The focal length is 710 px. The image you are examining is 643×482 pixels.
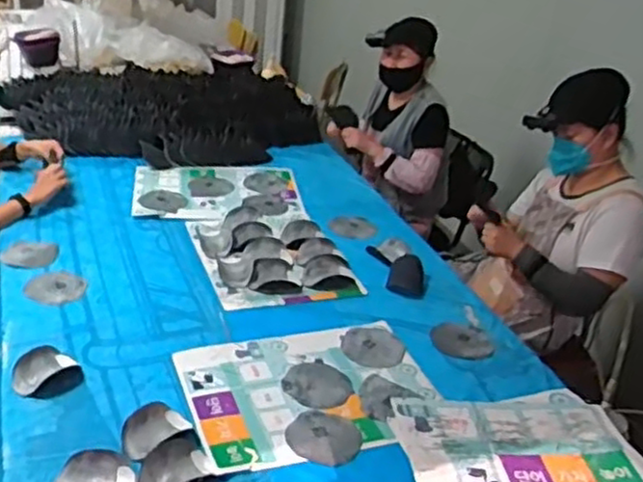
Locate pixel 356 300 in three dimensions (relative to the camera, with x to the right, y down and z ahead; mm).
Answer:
(90, 158, 1871)

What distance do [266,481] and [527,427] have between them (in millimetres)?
479

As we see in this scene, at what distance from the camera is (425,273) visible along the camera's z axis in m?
2.007

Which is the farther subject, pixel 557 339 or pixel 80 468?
pixel 557 339

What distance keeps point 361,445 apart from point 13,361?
75.5 cm

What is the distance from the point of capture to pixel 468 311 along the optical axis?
6.160 feet

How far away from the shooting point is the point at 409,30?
2586mm

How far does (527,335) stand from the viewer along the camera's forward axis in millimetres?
2165

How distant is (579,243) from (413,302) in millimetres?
538

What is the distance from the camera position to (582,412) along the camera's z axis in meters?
1.303

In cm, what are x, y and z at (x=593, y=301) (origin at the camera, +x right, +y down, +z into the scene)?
(76.2, 17.4, 205.0)

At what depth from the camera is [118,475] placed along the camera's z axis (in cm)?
124.1

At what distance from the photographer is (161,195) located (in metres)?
2.318

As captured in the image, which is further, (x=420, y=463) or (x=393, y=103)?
(x=393, y=103)

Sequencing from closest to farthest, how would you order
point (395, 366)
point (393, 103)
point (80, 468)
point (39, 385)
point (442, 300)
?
point (80, 468), point (39, 385), point (395, 366), point (442, 300), point (393, 103)

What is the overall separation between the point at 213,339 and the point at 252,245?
0.413 metres

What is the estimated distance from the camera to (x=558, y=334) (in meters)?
2.316

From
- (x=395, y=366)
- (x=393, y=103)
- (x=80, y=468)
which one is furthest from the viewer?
(x=393, y=103)

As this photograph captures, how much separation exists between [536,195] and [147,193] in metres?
1.234

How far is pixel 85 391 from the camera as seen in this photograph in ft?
4.785

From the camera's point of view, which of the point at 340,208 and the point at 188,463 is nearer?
the point at 188,463

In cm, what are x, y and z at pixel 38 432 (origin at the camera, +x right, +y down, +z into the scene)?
(-54.5, 36.8, 131.3)

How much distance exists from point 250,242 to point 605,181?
100.0 cm
